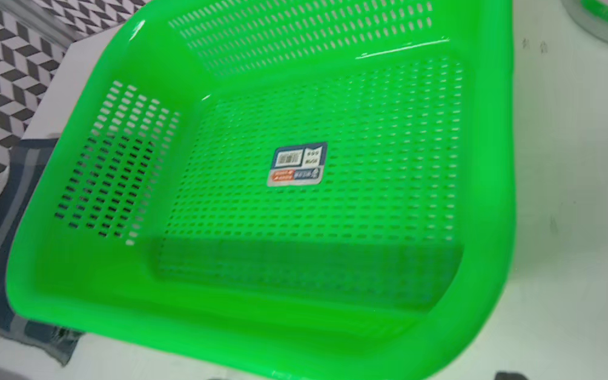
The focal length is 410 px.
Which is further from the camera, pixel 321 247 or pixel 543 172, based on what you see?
pixel 321 247

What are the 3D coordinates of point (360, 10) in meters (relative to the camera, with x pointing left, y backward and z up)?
(-0.045, -0.304, 0.131)

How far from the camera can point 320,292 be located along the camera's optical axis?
0.934 feet

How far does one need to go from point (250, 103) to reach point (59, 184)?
178mm

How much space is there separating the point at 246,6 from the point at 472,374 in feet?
0.952

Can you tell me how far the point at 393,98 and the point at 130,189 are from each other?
0.849ft

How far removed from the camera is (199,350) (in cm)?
19.5

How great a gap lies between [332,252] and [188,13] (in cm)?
23.3

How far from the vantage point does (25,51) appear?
735 millimetres

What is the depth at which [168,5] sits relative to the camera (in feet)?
1.178

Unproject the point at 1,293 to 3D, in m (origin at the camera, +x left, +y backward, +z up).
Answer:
(0.328, -0.463, -0.102)

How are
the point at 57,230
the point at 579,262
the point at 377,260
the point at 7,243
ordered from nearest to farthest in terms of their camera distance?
1. the point at 579,262
2. the point at 377,260
3. the point at 57,230
4. the point at 7,243

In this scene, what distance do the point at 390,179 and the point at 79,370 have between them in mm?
313

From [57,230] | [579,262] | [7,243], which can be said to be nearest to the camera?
[579,262]

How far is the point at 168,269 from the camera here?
0.368m

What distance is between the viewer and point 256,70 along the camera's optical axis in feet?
1.277

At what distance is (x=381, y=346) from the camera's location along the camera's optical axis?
0.513ft

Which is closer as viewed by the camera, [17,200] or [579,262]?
[579,262]

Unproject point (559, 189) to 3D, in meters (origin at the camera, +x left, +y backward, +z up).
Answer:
(-0.148, -0.233, 0.001)

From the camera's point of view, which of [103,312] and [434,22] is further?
[434,22]

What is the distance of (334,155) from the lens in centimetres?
32.0

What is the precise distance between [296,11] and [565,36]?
196 mm

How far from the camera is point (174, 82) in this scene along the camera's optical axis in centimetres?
41.4
